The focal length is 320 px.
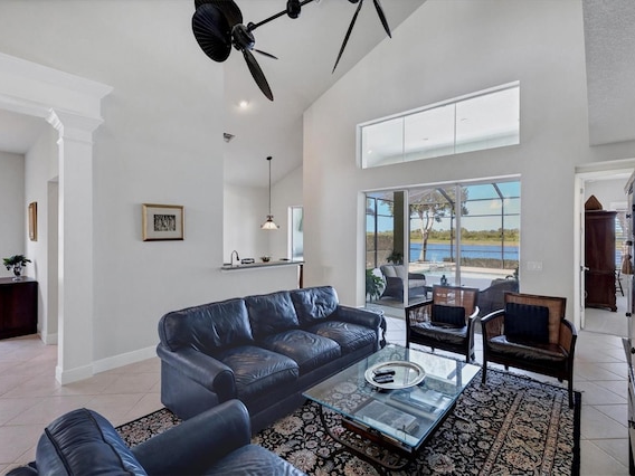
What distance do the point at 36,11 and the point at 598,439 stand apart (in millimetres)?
5953

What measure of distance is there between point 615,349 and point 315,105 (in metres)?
6.31

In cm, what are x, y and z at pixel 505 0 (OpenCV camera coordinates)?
(266, -336, 460)

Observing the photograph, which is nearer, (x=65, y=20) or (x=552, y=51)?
(x=65, y=20)

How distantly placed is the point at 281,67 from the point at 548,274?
16.9ft

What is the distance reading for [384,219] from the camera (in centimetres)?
623

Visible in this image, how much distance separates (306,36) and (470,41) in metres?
2.49

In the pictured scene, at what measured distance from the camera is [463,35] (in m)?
4.98

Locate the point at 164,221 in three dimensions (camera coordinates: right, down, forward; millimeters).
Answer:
(-1910, -202, 3986)

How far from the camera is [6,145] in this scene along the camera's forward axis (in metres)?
5.11

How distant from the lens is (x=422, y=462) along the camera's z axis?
81.9 inches

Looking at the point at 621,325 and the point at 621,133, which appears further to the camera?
the point at 621,325

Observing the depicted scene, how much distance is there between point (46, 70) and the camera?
3.04 meters

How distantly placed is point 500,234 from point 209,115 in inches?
180

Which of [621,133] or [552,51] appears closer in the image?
[621,133]

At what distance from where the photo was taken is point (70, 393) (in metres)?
2.98

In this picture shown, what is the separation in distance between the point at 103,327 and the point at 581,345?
5862 millimetres

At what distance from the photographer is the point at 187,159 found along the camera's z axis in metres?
4.23

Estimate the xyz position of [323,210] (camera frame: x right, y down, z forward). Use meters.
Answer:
(0.12, -0.58, 6.81)

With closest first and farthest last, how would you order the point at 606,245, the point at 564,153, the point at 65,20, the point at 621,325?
the point at 65,20 → the point at 564,153 → the point at 621,325 → the point at 606,245

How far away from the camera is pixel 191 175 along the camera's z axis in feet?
14.0

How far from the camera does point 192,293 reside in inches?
169

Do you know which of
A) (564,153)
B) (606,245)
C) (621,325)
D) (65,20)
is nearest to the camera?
(65,20)
